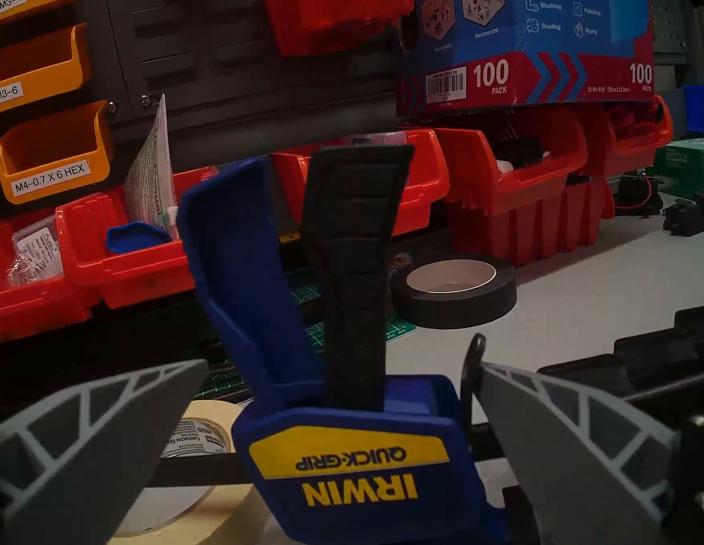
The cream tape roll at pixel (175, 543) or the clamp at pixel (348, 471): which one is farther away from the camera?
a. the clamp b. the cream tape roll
b
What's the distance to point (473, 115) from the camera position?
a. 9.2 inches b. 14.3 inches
b
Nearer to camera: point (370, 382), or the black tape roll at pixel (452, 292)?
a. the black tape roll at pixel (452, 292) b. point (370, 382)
b
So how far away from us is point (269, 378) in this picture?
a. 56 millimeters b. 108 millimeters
b
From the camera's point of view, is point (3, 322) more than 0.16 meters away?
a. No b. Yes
b
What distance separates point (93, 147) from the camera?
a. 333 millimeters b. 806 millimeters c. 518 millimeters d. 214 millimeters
a
